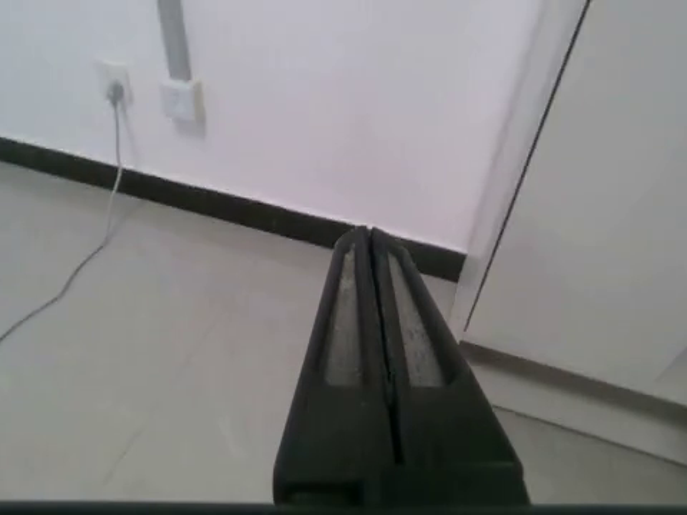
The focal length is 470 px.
The floor located at [89, 374] from point [67, 27], distance? About 0.651 m apart.
Measure how far point [521, 175] and point [7, 153] are from each other. My estimate is 1.204 m.
Which has the larger depth value, the floor located at [89, 374] or point [488, 309]? I'd go with the floor located at [89, 374].
Is point [67, 27] at a shallower depth than point [7, 153]? True or false? True.
Compute the depth of point [169, 77] in camera coordinates. Point [169, 77] sits about 0.856 m away.
i need the depth for point [341, 208] That's 0.939 m.
